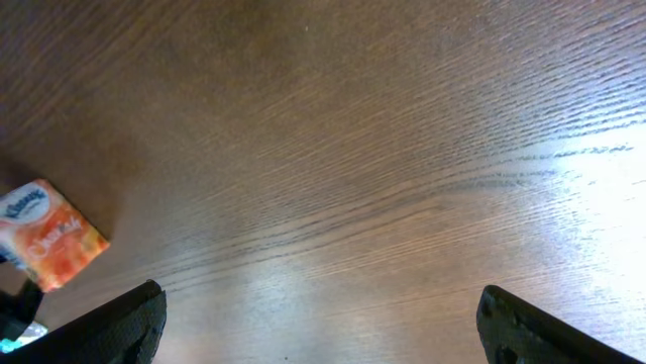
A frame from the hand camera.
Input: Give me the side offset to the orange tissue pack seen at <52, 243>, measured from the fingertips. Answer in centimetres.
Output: Maybe 21.0 cm left.
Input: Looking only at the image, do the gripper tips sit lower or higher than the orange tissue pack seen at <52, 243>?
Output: In the image, the gripper tips appear lower than the orange tissue pack seen at <52, 243>.
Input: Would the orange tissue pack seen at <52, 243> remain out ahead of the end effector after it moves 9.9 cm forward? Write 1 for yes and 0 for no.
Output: 1
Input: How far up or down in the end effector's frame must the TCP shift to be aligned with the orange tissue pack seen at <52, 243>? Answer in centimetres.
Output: It's 7.8 cm down.
